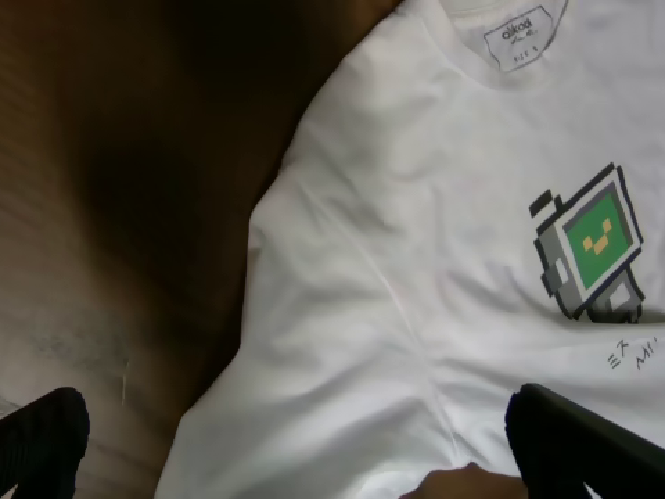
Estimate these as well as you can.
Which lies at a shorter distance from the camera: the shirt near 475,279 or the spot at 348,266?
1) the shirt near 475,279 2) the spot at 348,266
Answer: 2
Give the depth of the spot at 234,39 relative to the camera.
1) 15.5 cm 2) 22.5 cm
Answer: 2
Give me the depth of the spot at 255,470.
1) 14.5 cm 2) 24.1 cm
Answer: 2
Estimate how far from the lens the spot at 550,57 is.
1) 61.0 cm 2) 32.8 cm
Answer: 2
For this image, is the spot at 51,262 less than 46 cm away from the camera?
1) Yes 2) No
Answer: 1
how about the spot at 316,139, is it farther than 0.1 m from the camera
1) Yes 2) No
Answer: 1
